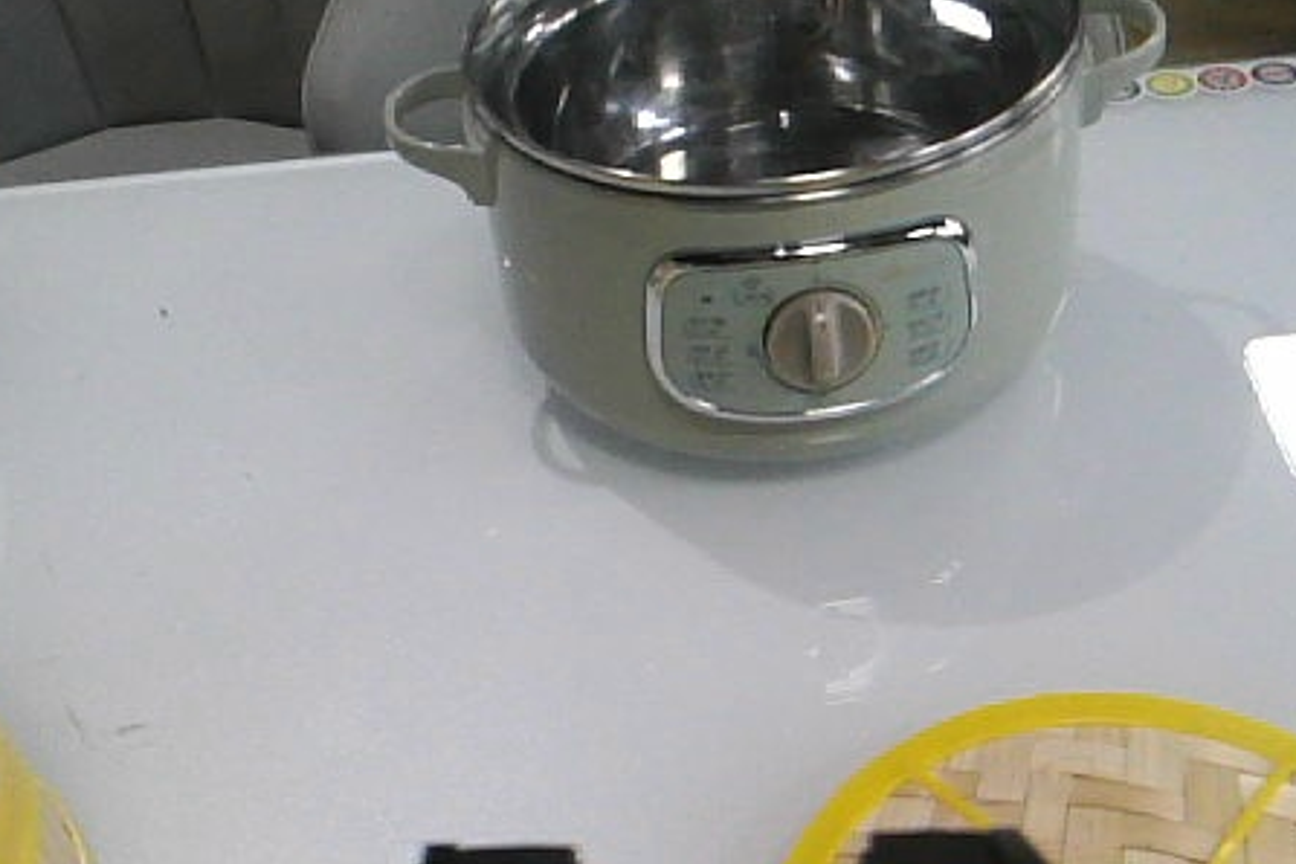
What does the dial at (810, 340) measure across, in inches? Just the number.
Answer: 1.6
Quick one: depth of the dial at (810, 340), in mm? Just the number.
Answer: 506
